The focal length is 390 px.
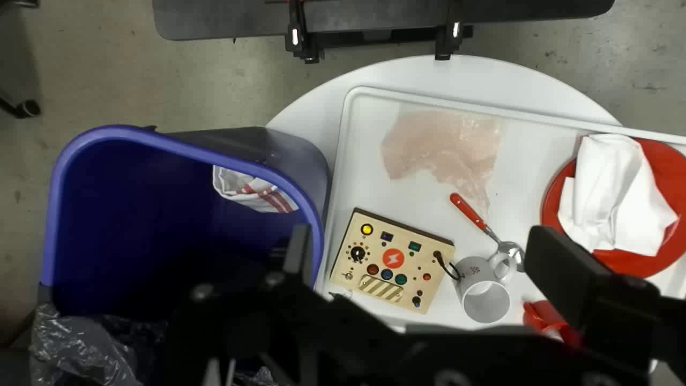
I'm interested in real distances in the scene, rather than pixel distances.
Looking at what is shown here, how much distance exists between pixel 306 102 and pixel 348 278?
0.347 meters

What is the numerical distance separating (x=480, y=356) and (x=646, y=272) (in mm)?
779

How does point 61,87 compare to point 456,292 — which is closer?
point 456,292

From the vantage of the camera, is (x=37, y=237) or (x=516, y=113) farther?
(x=37, y=237)

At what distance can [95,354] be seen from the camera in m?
0.403

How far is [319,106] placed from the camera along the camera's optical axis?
2.316 ft

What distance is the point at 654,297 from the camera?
0.112 meters

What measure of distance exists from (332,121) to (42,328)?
499mm

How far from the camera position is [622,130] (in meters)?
0.641

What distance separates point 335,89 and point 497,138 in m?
0.294

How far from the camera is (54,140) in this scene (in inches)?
63.76

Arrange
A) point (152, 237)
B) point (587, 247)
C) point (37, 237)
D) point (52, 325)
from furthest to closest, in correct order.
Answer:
1. point (37, 237)
2. point (587, 247)
3. point (152, 237)
4. point (52, 325)

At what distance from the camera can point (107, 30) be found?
1477 millimetres

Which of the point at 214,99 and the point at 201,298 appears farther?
the point at 214,99

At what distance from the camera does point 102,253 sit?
479mm

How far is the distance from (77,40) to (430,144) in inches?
58.97

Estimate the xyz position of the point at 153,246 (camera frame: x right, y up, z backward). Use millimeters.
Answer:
(-287, -81, -597)

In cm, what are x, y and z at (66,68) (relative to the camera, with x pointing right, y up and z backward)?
(-107.3, 48.8, -153.3)

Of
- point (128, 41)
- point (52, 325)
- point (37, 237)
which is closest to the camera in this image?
point (52, 325)

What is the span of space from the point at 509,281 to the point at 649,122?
1.100 metres

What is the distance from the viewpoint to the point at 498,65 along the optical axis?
0.656 metres

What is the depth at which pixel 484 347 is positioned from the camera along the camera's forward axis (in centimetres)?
9.3

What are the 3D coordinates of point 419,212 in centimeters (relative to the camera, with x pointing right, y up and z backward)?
(14.4, -3.5, -73.6)
